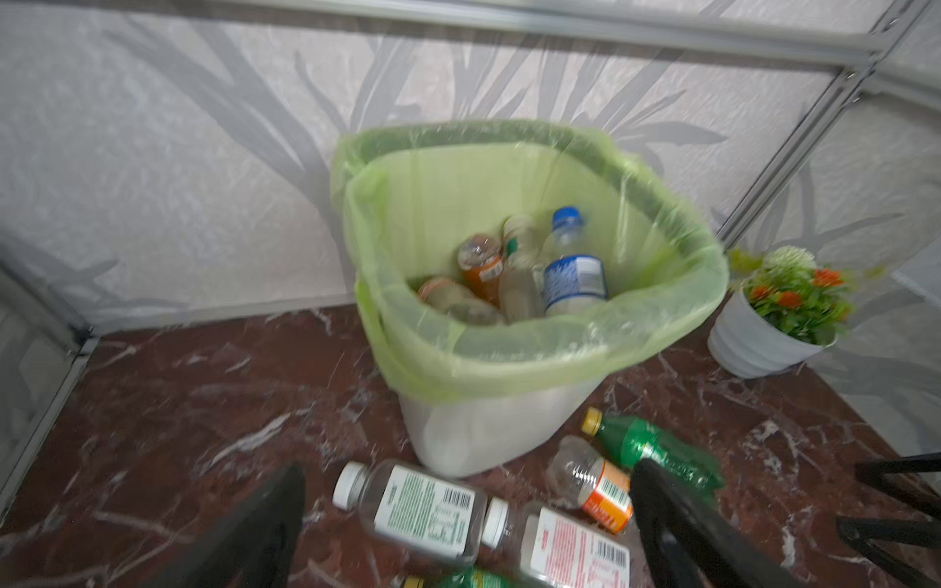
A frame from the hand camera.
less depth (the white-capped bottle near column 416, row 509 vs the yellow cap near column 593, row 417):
the white-capped bottle
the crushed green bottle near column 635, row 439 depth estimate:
398 mm
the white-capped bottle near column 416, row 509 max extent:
155 mm
